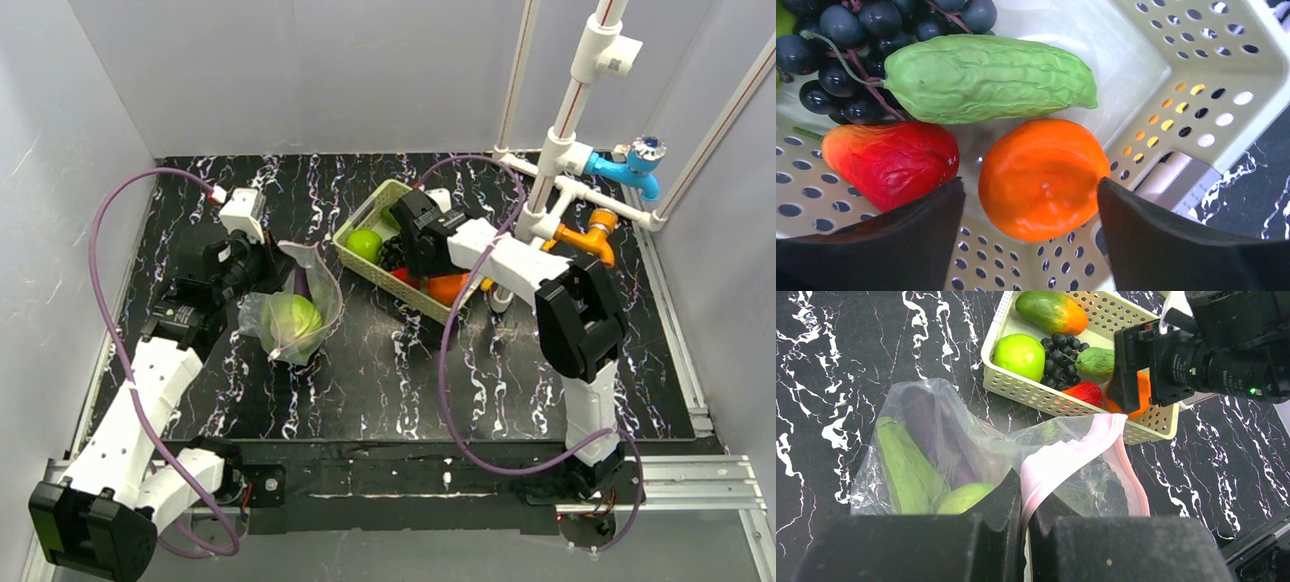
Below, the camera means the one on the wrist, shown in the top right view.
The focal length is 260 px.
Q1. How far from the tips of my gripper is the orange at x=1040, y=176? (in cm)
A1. 1.4 centimetres

